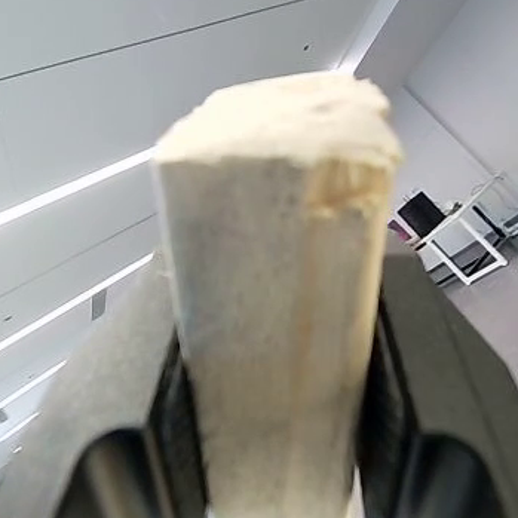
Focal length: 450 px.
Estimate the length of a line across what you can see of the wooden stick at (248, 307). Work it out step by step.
Actual size ≈ 2.7 cm
Opposite edges: (176, 318), (378, 290)
Apparent size = √((378 − 176)² + (318 − 290)²) = 204 px
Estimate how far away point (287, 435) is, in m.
0.066
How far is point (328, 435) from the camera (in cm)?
6.6
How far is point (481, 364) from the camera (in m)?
0.060
